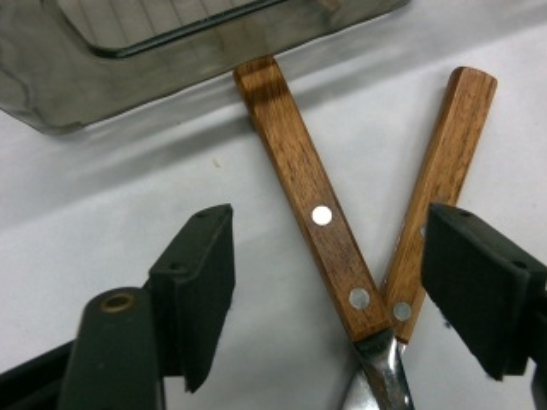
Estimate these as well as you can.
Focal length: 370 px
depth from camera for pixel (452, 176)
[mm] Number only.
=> 122
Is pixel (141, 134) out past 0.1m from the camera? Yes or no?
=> yes
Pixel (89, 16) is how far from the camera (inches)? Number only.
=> 5.5
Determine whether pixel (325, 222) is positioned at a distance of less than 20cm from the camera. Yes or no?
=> yes
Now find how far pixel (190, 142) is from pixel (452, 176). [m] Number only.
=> 0.092
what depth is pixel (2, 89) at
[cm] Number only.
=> 10.1
